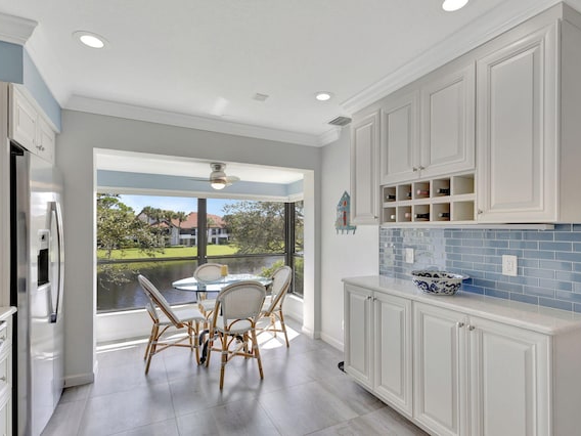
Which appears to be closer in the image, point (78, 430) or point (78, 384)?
point (78, 430)

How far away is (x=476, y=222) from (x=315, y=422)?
184 centimetres

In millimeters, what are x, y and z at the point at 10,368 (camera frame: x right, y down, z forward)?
(-1575, 851, 1859)

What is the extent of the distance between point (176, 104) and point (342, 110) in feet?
5.31

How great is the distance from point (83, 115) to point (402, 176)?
2.89 m

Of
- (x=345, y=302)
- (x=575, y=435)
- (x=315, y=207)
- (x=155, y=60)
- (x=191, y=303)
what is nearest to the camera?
(x=575, y=435)

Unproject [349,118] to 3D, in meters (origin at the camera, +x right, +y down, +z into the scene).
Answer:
(0.64, -1.08, 3.48)

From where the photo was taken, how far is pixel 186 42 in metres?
2.08

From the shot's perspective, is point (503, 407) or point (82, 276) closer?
point (503, 407)

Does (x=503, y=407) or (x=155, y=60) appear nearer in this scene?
(x=503, y=407)

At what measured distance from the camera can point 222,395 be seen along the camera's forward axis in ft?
9.27

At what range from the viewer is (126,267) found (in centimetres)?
495

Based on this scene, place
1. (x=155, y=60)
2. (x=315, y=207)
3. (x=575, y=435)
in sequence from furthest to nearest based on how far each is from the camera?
(x=315, y=207)
(x=155, y=60)
(x=575, y=435)

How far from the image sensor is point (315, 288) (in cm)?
424

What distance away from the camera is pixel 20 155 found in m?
2.05

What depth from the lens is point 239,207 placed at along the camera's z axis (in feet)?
19.2

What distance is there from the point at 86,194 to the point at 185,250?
2453 mm

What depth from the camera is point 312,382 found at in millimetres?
3053

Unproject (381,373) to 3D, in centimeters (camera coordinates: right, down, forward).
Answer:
(72, 123, 254)

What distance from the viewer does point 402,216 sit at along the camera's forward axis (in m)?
2.59

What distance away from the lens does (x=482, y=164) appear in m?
1.89

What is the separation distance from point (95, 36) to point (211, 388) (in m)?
2.87

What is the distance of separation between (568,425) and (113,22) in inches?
128
